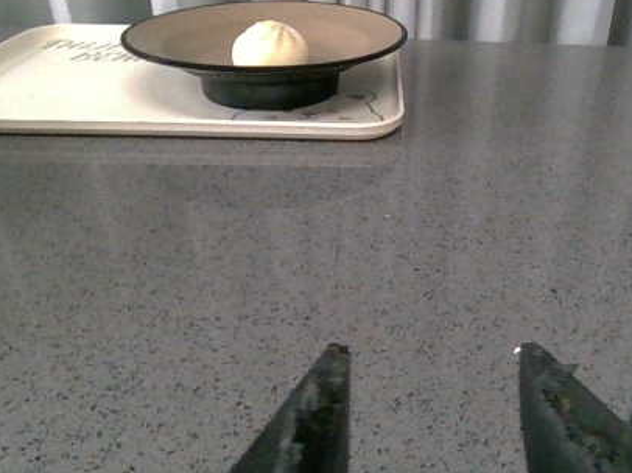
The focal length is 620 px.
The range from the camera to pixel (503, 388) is nine inches.
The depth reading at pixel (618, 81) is twenty-two inches.
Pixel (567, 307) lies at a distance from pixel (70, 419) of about eight inches.
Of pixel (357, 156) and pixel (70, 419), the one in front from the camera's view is pixel (70, 419).
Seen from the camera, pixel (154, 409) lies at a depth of nine inches.
